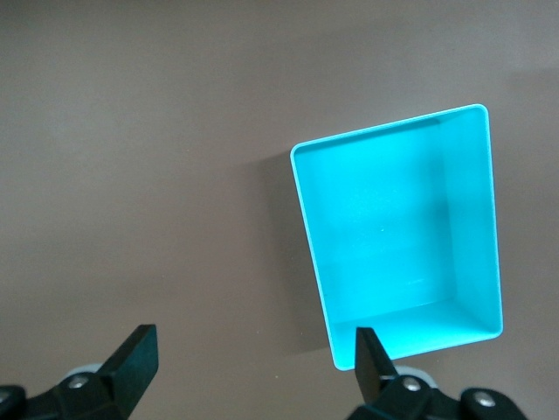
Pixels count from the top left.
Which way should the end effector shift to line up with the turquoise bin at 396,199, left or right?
It's right for the turquoise bin at 396,199.
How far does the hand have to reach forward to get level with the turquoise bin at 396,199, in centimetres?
It's 36.2 cm.
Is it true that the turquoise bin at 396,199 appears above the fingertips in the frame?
Yes.
